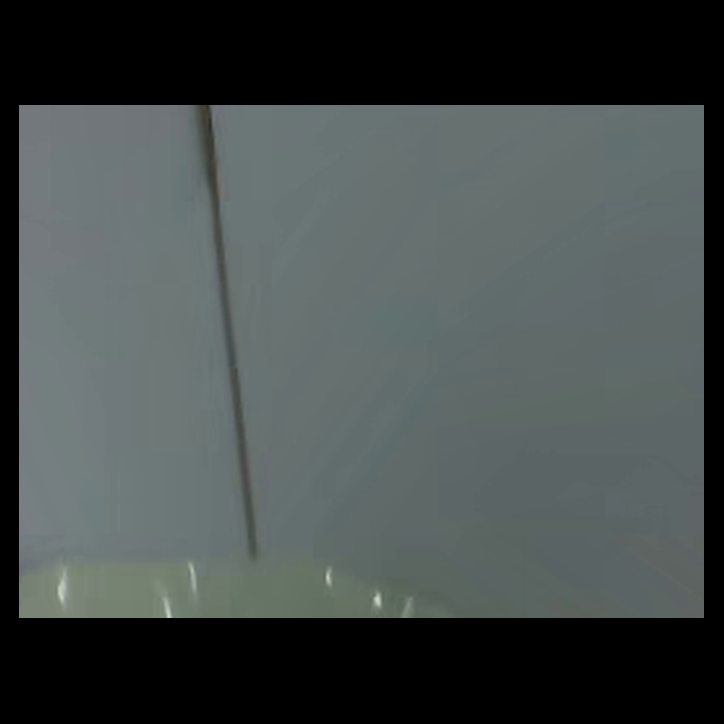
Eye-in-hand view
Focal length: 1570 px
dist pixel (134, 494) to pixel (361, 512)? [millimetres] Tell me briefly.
approx 89mm

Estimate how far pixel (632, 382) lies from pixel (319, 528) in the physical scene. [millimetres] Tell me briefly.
Straight line: 120mm.

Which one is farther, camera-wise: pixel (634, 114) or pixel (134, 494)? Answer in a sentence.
Pixel (134, 494) is farther.

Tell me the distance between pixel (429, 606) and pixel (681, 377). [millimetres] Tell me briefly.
Around 106mm.

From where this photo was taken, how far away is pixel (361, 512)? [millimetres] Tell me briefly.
About 437mm from the camera.

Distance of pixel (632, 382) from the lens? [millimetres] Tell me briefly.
Estimated at 366mm.

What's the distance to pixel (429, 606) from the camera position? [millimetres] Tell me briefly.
423mm or so.

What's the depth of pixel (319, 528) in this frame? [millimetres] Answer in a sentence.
I'd say 449mm.

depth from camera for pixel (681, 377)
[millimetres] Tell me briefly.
Estimated at 357mm.

